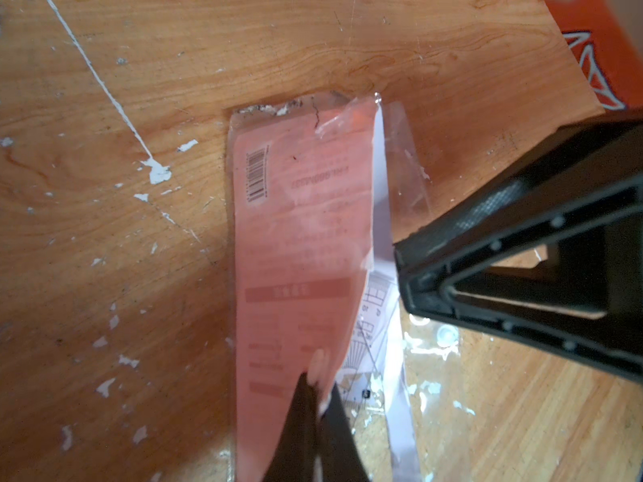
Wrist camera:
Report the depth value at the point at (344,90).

7.7 in

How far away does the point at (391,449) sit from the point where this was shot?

5.9 in

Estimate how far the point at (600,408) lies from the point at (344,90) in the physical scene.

12.5 in

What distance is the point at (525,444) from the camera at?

7.5 in

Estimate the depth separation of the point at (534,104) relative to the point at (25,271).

7.7 in

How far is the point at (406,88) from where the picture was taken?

8.7 in

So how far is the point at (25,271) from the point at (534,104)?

17.1 in

